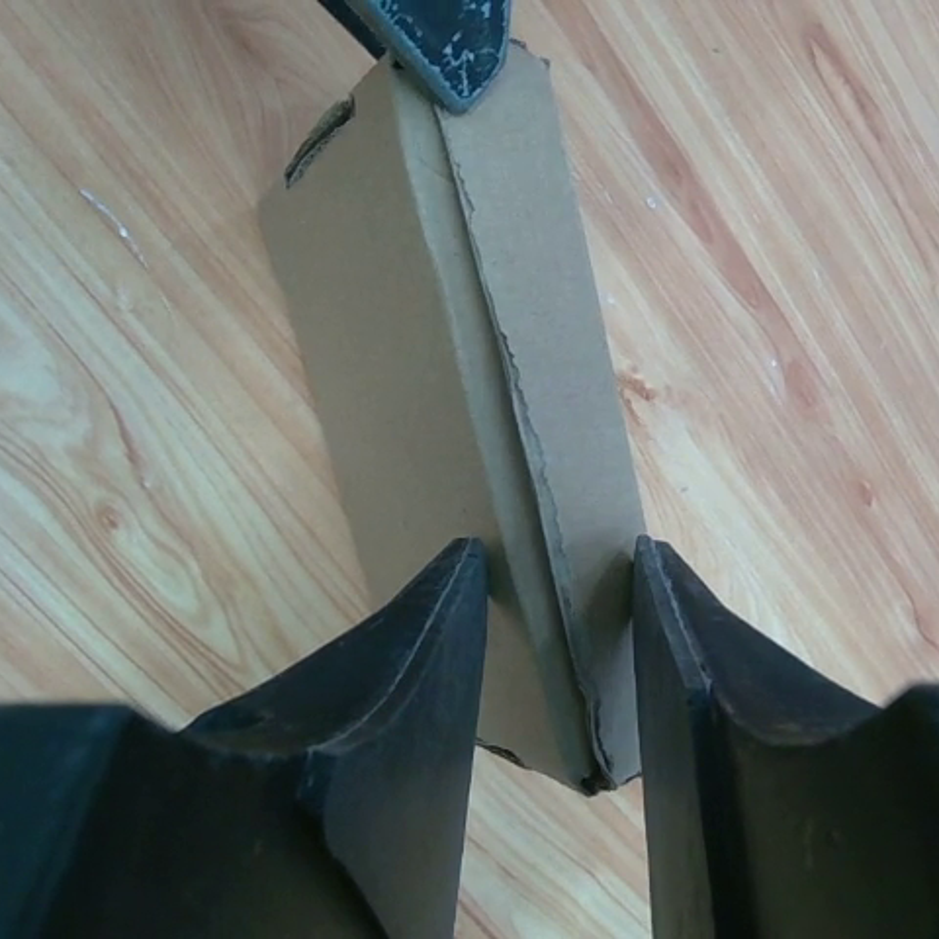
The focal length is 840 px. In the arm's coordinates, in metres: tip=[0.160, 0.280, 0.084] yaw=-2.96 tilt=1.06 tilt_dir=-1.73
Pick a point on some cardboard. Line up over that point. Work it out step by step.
Cardboard: at (421, 216)
Where the gripper would land: (521, 566)
Error right in the image ≈ -0.023 m
Error up in the image ≈ 0.056 m
Image right, in the arm's axes = (cos(yaw), sin(yaw)) = (cos(-2.96), sin(-2.96)) = (-0.984, -0.181)
Image up, in the arm's axes = (-sin(yaw), cos(yaw)) = (0.181, -0.984)
Move = error right × image right + error up × image up = -0.023 × (-0.984, -0.181) + 0.056 × (0.181, -0.984) = (0.033, -0.051) m
Target = tip + move = (0.160, 0.280) + (0.033, -0.051) = (0.193, 0.229) m
Distance to move = √(0.033² + (-0.051)²) = 0.061 m
Lined up before moving (within 0.02 m)? 0.061 ≥ 0.02, so no
